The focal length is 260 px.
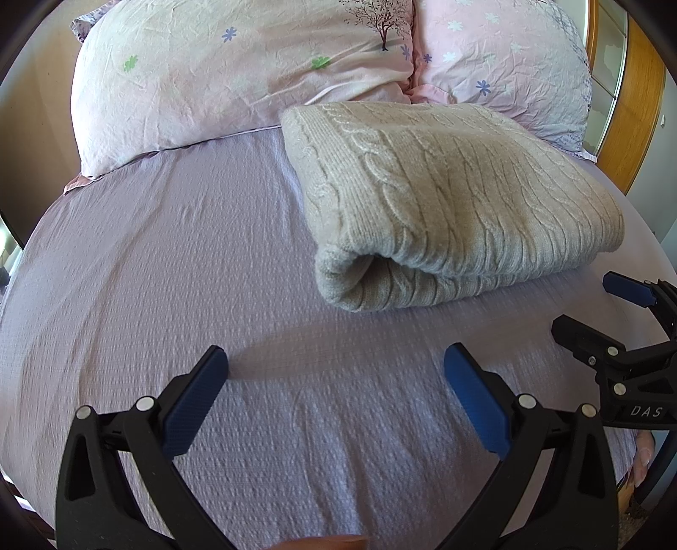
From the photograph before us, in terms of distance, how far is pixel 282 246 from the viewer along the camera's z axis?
141 millimetres

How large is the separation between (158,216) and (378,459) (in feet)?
0.69

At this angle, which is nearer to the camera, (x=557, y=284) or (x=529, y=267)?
(x=529, y=267)

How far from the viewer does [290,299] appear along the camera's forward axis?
4.74 inches

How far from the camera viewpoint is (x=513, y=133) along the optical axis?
0.535ft

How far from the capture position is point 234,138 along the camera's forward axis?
25.0cm

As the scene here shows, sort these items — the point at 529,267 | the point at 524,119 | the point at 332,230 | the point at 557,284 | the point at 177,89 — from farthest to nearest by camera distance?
1. the point at 524,119
2. the point at 177,89
3. the point at 557,284
4. the point at 529,267
5. the point at 332,230

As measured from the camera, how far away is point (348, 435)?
85mm

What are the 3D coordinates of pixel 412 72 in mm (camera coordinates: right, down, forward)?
(106, -288, 269)

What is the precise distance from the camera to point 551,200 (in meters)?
0.12

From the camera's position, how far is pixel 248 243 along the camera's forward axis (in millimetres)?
143

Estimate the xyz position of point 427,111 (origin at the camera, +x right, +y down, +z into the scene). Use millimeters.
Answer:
(75, -138, 174)

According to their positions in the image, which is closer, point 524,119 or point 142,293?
point 142,293

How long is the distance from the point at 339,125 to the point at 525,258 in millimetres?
117

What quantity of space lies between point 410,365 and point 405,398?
1.5 cm

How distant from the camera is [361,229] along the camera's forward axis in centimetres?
7.9

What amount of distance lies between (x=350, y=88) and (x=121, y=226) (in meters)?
0.28

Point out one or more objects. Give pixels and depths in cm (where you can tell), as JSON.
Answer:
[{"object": "beige cable-knit sweater", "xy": [448, 198]}, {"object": "lilac bed sheet", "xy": [169, 262], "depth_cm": 13.4}]
